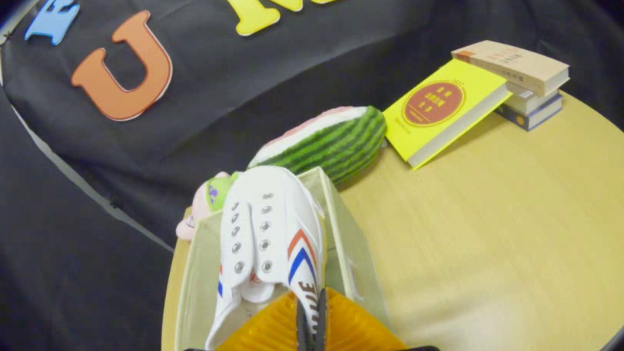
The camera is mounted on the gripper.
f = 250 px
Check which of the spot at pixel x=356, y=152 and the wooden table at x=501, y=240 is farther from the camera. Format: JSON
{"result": "spot at pixel x=356, y=152"}
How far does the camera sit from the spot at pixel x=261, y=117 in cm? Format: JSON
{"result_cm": 66.0}
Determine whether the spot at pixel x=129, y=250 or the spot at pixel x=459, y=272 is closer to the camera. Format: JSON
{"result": "spot at pixel x=459, y=272"}
